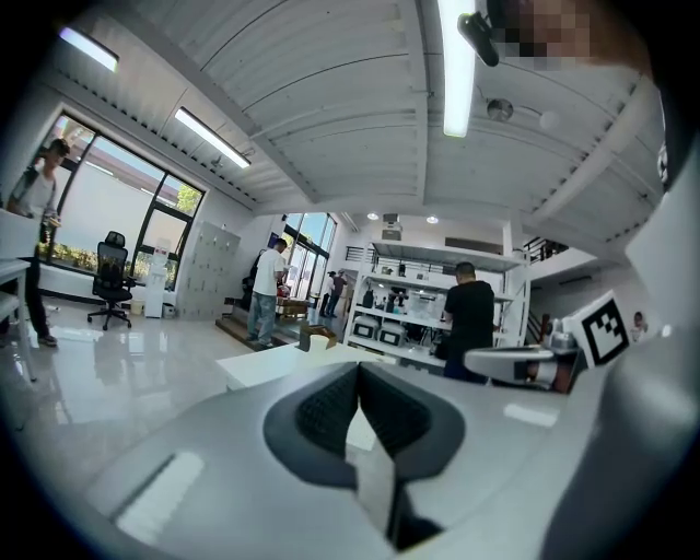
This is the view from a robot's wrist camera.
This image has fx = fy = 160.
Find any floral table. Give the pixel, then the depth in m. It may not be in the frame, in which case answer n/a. n/a
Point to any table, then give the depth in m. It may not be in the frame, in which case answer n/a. (268, 364), 0.59 metres
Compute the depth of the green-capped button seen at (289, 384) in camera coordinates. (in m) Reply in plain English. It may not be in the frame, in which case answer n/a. n/a
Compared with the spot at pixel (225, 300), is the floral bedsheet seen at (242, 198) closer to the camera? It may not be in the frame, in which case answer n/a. n/a
